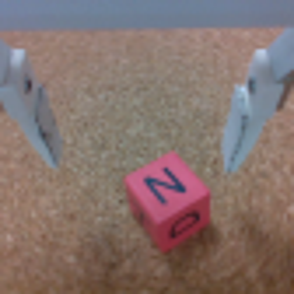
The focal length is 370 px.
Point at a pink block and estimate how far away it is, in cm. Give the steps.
Pixel: (166, 197)
Opposite edges: (145, 167), (192, 232)
Size in pixels = √((192 - 145)² + (232 - 167)²) = 80 px
Real size ≈ 4.4 cm
Distance from the camera = focal length · real size / size in pixels = 370 · 4.4 / 80 = 20.4 cm
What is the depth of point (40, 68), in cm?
32.9
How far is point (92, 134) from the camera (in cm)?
27.2
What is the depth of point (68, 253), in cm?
21.4
